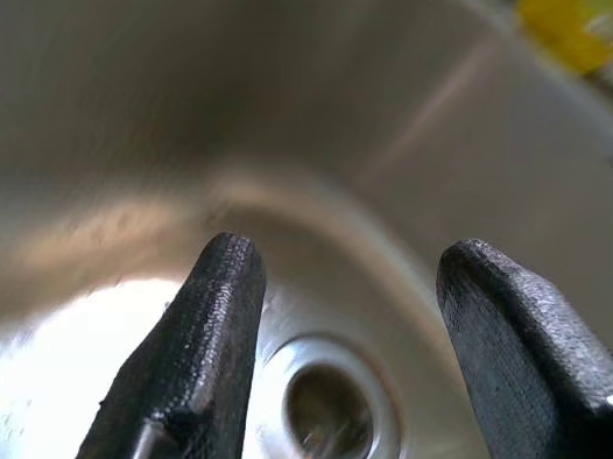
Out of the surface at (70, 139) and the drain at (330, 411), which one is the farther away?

drain at (330, 411)

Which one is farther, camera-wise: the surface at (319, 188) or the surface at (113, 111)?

surface at (319, 188)

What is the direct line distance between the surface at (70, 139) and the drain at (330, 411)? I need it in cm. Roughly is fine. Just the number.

22

